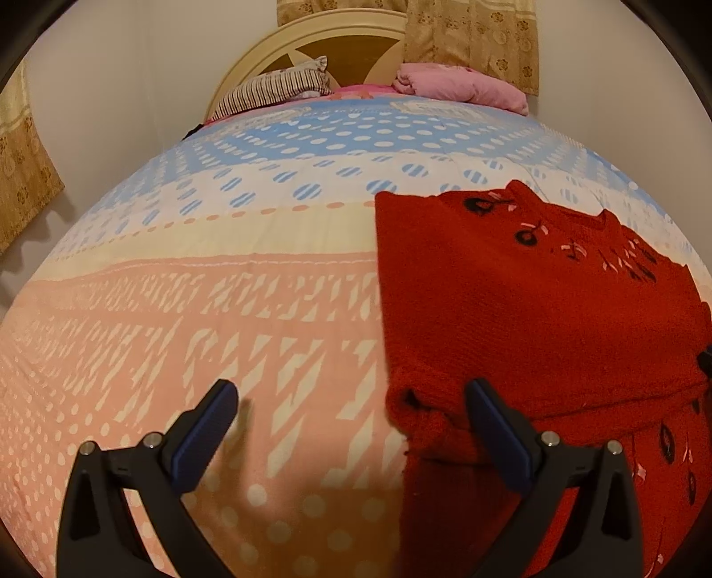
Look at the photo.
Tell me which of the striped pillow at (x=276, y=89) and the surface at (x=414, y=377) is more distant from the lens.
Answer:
the striped pillow at (x=276, y=89)
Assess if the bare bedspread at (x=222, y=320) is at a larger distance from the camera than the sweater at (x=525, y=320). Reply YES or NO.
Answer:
YES
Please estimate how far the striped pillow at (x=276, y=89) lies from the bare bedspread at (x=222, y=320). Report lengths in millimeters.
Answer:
approximately 1360 millimeters
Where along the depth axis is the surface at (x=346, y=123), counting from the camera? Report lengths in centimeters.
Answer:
approximately 48 centimeters
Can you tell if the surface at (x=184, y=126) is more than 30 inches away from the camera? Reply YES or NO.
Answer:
YES
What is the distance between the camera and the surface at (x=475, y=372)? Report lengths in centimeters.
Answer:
approximately 10 centimeters
